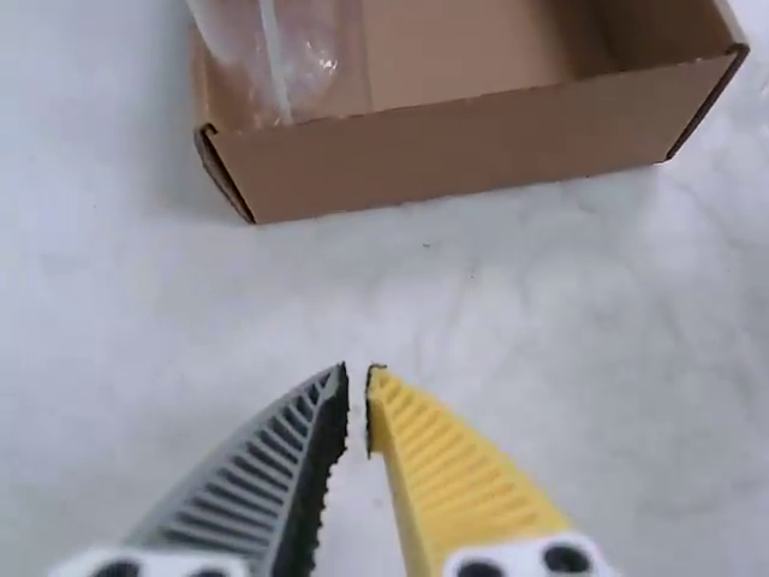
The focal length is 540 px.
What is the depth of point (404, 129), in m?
0.152
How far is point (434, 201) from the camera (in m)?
0.190
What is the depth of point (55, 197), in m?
0.198
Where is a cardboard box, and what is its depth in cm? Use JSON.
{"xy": [457, 155], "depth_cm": 16.8}
